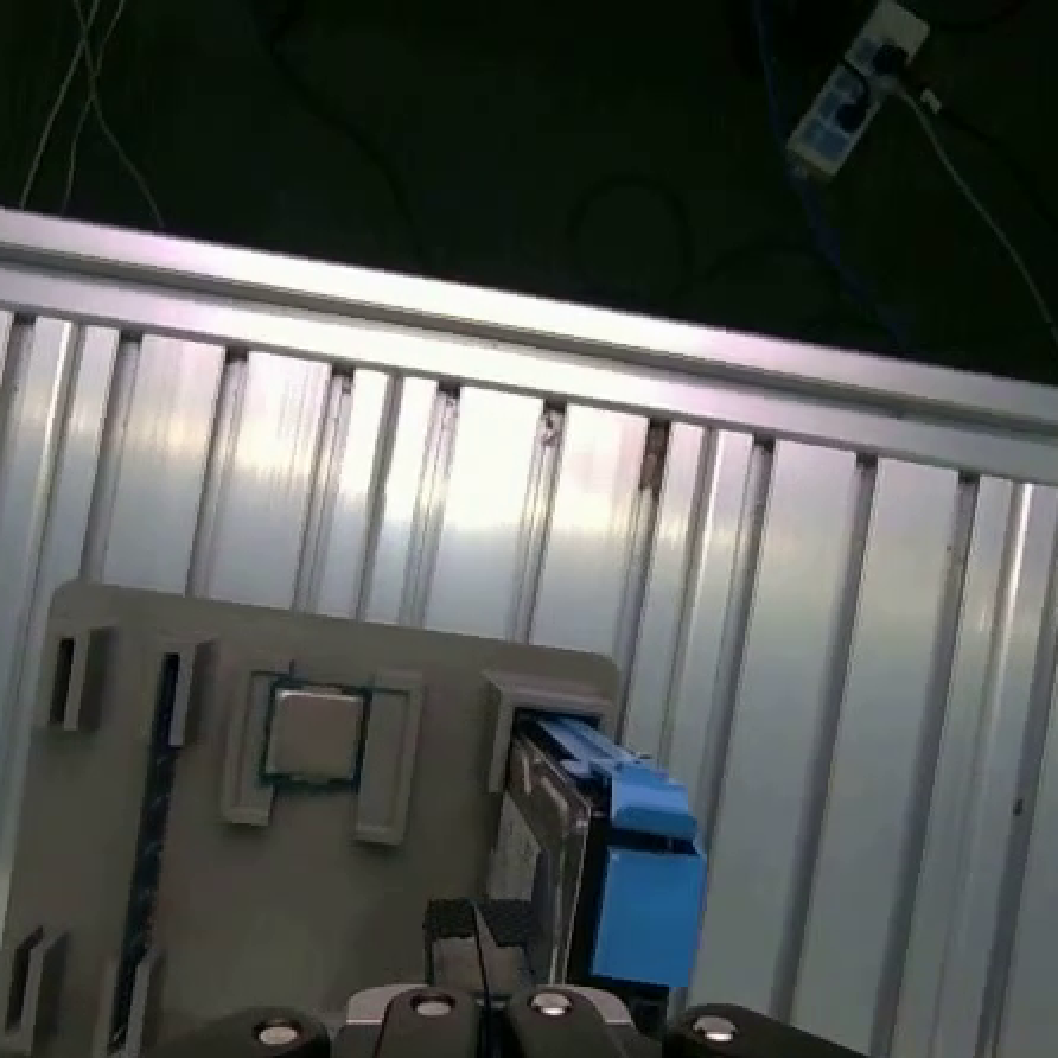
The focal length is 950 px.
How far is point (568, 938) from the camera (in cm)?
19.5
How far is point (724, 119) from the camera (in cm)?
118.0
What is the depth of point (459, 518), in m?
0.35
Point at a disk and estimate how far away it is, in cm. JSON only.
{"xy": [546, 819], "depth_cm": 22.8}
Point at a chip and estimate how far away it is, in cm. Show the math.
Pixel: (309, 731)
Edge pixels: (309, 781), (321, 687)
Size in pixels = √((321 - 309)² + (781 - 687)²) = 95 px
Physical size ≈ 3.3 cm
Distance = focal length · physical size / size in pixels = 950 · 3.3 / 95 = 33.0 cm
